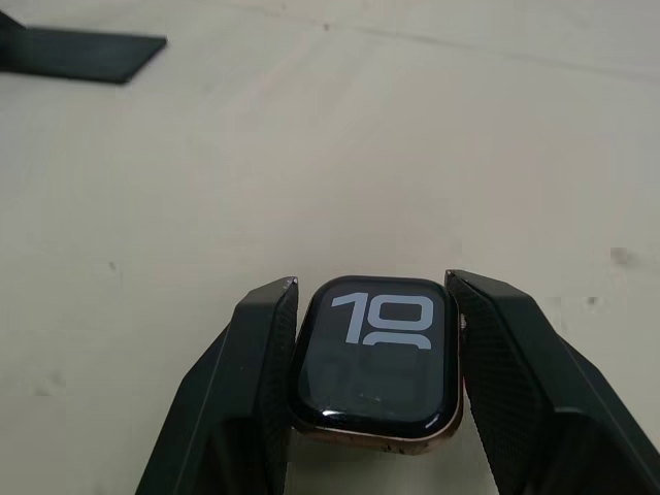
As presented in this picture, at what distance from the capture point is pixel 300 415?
0.077 metres

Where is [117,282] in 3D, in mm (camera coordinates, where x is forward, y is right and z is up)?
(124, -65, -10)

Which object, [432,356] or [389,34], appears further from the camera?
[389,34]

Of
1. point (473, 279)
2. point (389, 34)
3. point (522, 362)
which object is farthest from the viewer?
point (389, 34)

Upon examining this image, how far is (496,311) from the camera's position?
0.074 metres

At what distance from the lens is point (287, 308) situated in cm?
8.7

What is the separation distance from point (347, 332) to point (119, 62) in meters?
0.215

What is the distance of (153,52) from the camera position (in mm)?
231

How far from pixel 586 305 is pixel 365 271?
0.216 feet

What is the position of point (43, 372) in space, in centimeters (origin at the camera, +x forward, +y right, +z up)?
(10.3, -7.3, -3.2)

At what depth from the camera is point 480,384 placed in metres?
0.082

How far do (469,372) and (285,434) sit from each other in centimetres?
4.2

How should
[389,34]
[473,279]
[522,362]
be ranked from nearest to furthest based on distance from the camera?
[522,362] < [473,279] < [389,34]

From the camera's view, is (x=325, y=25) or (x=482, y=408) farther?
(x=325, y=25)

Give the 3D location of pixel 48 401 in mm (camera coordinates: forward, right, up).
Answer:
(98, -68, -37)

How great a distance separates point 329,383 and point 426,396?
19 millimetres

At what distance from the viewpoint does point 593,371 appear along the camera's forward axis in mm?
62

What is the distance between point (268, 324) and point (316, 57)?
202 millimetres

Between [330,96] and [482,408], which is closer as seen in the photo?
[482,408]

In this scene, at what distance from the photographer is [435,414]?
73 millimetres

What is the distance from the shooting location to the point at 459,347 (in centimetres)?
8.8

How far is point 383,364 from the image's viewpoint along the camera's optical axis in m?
0.081
